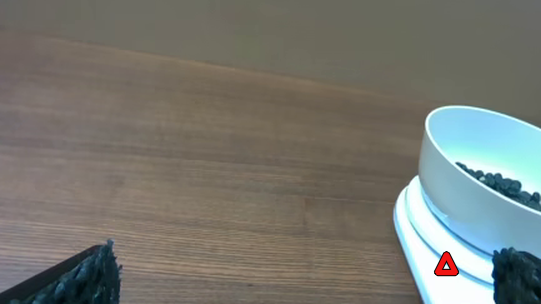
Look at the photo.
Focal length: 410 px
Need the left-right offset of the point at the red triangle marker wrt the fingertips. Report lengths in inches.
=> right 4.0
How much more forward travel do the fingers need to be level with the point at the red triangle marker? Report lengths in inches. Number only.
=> 6.6
